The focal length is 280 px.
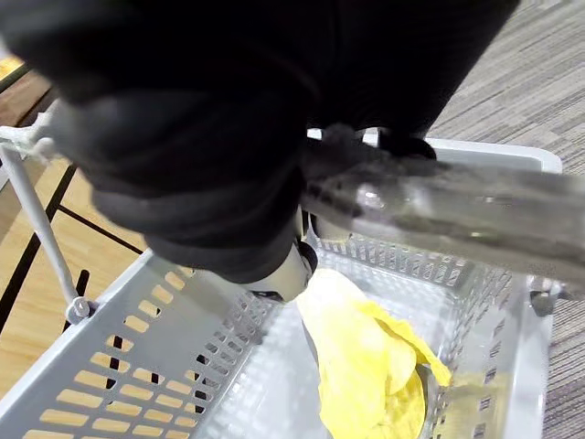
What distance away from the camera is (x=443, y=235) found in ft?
0.180

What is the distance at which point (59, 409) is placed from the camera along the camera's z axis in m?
0.190

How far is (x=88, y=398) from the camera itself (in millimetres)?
210

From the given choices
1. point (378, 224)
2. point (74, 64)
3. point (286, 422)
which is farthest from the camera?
point (286, 422)

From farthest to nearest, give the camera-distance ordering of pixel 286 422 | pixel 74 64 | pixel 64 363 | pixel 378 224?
pixel 286 422 → pixel 64 363 → pixel 378 224 → pixel 74 64

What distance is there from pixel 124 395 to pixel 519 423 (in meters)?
0.260

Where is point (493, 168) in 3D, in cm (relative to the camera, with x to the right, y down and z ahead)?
(4.2, -1.3, 5.6)

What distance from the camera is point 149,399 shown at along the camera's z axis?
0.241 metres

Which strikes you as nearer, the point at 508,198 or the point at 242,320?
the point at 508,198

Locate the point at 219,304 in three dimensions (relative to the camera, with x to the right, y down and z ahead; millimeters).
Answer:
(-70, 79, 296)

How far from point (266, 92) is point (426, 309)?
0.350m

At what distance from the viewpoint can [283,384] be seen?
325mm

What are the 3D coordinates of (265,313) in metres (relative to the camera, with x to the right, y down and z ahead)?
(-0.025, 0.106, 0.354)

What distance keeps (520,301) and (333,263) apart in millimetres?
249

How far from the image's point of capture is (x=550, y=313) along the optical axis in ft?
0.439

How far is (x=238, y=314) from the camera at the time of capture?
1.039ft

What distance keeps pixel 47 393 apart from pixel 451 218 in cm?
25.7

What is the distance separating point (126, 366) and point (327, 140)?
253mm

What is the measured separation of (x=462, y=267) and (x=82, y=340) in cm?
36.6

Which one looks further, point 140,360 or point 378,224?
point 140,360

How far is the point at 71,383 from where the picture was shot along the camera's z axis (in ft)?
0.633

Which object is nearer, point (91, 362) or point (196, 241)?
point (196, 241)

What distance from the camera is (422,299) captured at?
33.6 centimetres
